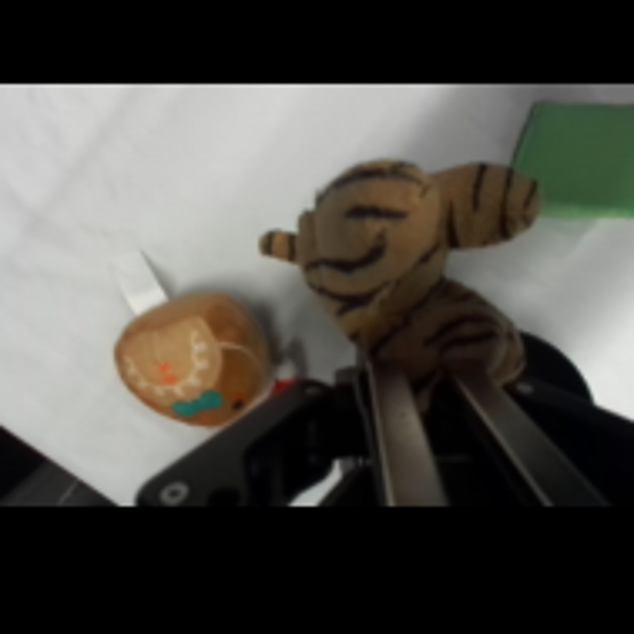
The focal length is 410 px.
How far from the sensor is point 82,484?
1.183 ft

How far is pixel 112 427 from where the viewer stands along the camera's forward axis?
35.0 cm

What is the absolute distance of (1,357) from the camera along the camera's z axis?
33.6cm

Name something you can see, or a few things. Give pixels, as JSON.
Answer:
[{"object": "tiger", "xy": [394, 263]}]

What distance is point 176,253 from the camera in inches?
12.94

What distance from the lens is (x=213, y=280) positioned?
0.334 m

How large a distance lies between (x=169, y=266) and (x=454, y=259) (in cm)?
23.7

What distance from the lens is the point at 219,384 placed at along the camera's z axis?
269 millimetres

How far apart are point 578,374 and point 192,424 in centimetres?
27.3

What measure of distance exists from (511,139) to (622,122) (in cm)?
7.2

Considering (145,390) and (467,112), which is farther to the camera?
(467,112)

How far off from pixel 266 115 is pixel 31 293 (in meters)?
0.240

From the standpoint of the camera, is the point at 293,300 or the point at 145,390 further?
the point at 293,300

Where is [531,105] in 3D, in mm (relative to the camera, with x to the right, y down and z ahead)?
(173, -171, 324)

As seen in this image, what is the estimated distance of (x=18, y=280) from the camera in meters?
0.326

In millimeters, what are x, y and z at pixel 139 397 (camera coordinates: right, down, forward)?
(-120, 54, 274)

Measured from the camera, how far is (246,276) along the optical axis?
335 mm
